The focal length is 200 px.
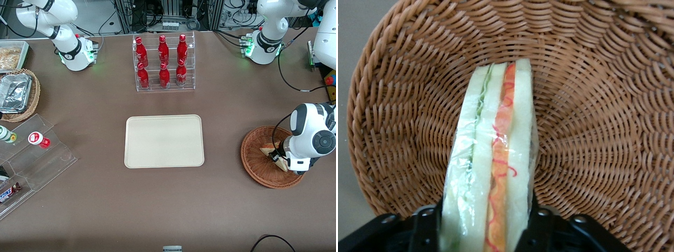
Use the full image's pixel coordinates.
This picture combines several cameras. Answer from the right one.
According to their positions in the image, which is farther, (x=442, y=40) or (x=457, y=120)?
(x=457, y=120)

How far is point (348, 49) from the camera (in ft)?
0.684

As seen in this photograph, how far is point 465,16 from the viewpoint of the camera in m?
0.150

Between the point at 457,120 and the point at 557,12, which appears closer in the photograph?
the point at 557,12

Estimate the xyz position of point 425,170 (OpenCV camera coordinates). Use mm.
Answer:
(-88, 45, 220)

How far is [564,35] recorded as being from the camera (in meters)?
0.161

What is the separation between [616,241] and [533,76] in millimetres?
133

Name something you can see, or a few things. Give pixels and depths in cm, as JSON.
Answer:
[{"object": "sandwich", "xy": [495, 152], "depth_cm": 11.7}, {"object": "basket weave", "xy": [600, 131], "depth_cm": 17.9}]

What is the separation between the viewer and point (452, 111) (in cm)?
19.8

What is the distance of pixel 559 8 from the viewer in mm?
141

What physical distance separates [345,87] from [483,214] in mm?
220

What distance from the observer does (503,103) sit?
0.131 meters

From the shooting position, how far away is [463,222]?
107 mm

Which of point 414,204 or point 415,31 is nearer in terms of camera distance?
point 415,31

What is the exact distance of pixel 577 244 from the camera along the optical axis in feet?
0.330

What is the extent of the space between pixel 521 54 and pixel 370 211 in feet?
0.913

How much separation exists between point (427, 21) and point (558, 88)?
116 mm

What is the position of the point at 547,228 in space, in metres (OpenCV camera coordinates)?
(0.020, 0.048, 0.098)
